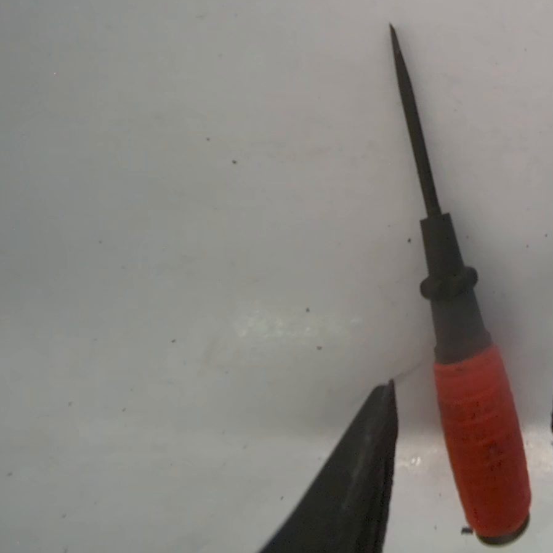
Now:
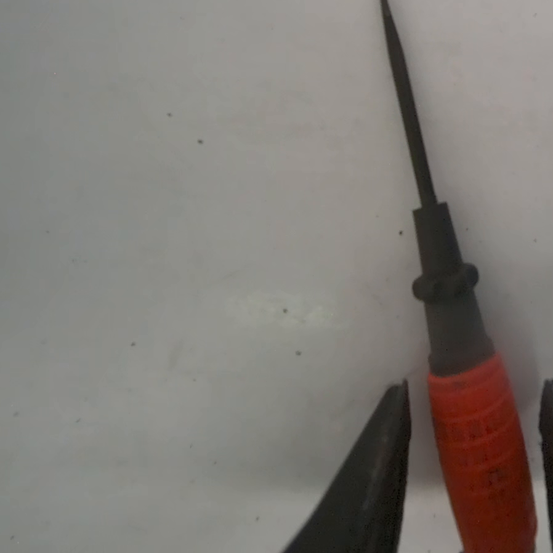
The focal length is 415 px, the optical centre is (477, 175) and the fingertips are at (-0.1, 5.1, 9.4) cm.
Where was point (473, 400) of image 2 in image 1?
[473, 384]
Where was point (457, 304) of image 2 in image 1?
[458, 302]
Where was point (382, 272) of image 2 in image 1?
[392, 274]
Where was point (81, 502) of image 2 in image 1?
[123, 482]
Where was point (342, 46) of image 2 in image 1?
[357, 78]
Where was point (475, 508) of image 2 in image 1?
[475, 478]
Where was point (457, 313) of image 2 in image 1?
[458, 309]
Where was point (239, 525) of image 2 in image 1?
[262, 486]
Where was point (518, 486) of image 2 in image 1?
[513, 460]
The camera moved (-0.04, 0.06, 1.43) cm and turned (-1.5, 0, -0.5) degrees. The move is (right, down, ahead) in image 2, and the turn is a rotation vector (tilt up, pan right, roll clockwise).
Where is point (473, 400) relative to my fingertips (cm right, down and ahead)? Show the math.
Same point in image 1: (473, 384)
Lens distortion: small
With the camera's turn undone = (473, 384) rotated by (1.5, 0, 0.5) degrees = (471, 371)
Disparity in y = 371 − 400 = -29 px
Pixels from centre = 371 − 175 = 196 px
Depth = (focal length × move down − pixels from centre × move ahead) / disparity = (415 × 0.06 − 196 × 1.43) / (-29) = (24.9 − 280.28) / (-29) = -255.38 / (-29) = 8.8 cm
Right of the camera ≈ -0.1 cm
Down from the camera ≈ 4.5 cm
From the fingertips = (right, down, depth) − fingertips = (-0.1, 4.5, 8.8) − (-0.1, 5.1, 9.4) = (0.0, -0.6, -0.6) cm
Would closing now pinch that exact spot? yes
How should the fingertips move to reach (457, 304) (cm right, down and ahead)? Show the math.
Same point in image 1: (458, 302)
Lens distortion: small
With the camera's turn undone = (458, 302) rotated by (1.5, 0, 0.5) degrees = (457, 290)
Disparity in y = 290 − 304 = -14 px
Pixels from centre = 290 − 175 = 115 px
Depth = (focal length × move down − pixels from centre × move ahead) / disparity = (415 × 0.06 − 115 × 1.43) / (-14) = (24.9 − 164.45) / (-14) = -139.55 / (-14) = 10.0 cm
Right of the camera ≈ -0.5 cm
Down from the camera ≈ 2.9 cm
From the fingertips = (right, down, depth) − fingertips = (-0.5, 2.9, 10.0) − (-0.1, 5.1, 9.4) = (-0.4, -2.2, 0.6) cm
Would closing now pinch that exact spot? maybe
